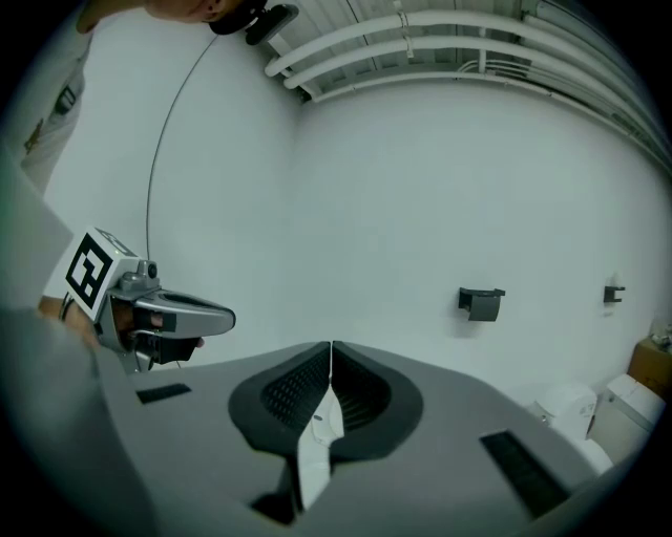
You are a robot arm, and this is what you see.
Question: quick q: the small black wall fitting seen at column 480, row 303 under 33 cm from the cam? Reply YES or NO.
Answer: NO

Question: quick q: the surface at column 215, row 224 under 30 cm from the cam? Reply YES or NO.
Answer: NO

Question: quick q: the surface at column 352, row 335 under 200 cm from the cam? Reply YES or NO.
Answer: YES

Question: quick q: the surface at column 406, row 197 under 100 cm from the cam? Reply YES or NO.
Answer: YES

